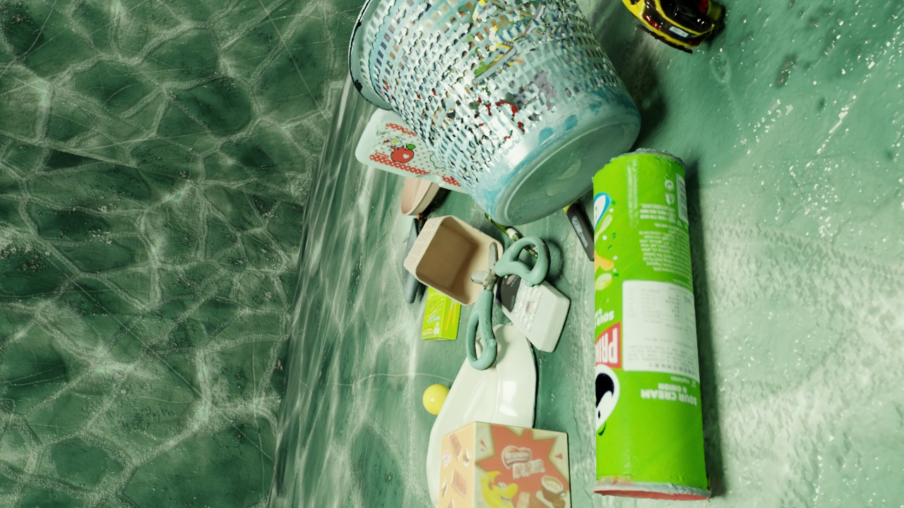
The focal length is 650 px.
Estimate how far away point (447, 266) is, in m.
0.79
